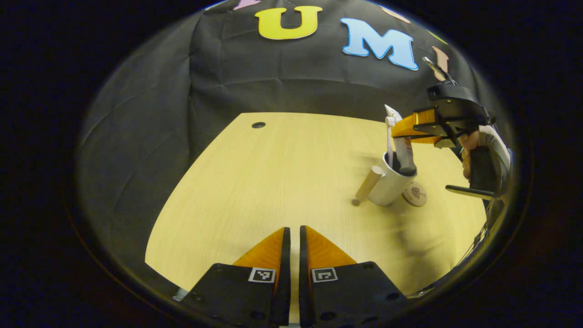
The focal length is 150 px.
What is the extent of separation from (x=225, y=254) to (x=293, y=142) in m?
0.387

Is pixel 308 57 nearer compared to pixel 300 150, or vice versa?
pixel 300 150

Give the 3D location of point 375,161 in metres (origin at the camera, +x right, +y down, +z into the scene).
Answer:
(0.247, -0.014, 0.374)

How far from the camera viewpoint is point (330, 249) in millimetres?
96

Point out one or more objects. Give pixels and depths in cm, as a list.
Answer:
- tan cylinder (368, 184): 22.9 cm
- white cup (391, 182): 22.3 cm

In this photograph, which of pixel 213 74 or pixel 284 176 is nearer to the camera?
pixel 284 176

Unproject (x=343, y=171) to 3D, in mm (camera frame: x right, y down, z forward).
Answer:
(130, 17, 349)

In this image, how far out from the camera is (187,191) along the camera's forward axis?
0.303 meters

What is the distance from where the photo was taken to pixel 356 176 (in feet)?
1.099

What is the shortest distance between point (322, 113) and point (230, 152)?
1.561ft

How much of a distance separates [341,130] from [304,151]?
0.203 meters

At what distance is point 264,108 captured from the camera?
2.268ft

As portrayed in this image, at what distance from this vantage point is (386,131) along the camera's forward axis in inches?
20.11

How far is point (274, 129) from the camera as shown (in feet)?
1.690

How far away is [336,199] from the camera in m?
0.289

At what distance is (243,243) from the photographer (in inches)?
8.52

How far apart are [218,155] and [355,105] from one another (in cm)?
63.1

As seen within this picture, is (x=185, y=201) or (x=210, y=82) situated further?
(x=210, y=82)
